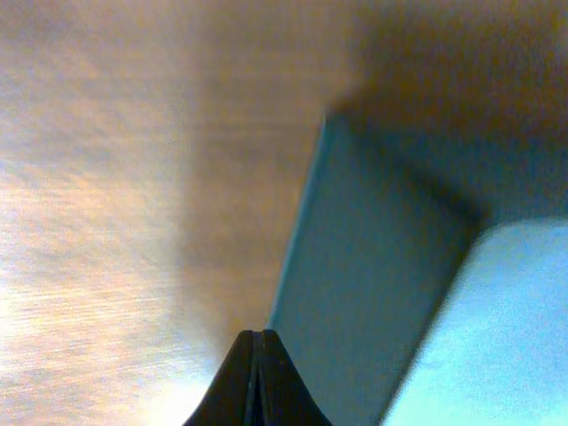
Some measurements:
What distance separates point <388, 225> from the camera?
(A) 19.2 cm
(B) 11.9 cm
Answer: B
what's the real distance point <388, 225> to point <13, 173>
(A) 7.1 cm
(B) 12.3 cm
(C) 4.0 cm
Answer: B
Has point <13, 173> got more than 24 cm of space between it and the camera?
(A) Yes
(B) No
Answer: B
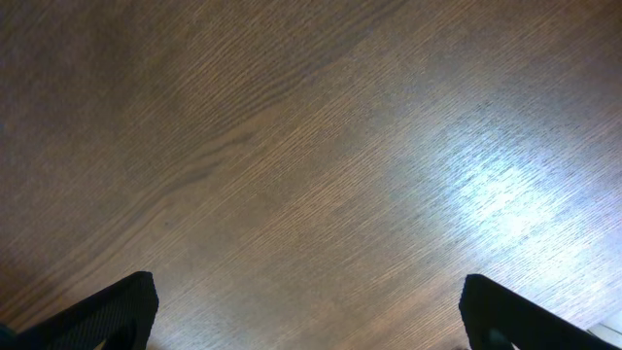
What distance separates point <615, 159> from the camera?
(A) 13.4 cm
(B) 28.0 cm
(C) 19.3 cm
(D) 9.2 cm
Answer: B
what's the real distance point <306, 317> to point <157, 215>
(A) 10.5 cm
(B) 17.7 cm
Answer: B
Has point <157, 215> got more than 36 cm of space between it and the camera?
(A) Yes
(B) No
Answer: B
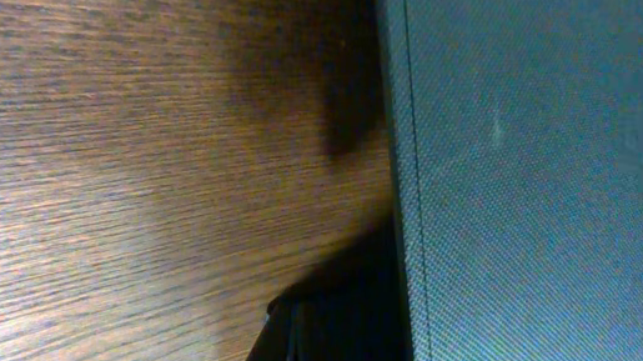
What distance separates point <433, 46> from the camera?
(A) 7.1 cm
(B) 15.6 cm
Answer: A
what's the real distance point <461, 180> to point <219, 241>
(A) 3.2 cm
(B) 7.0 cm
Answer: B
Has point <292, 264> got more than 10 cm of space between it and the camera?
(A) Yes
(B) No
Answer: A
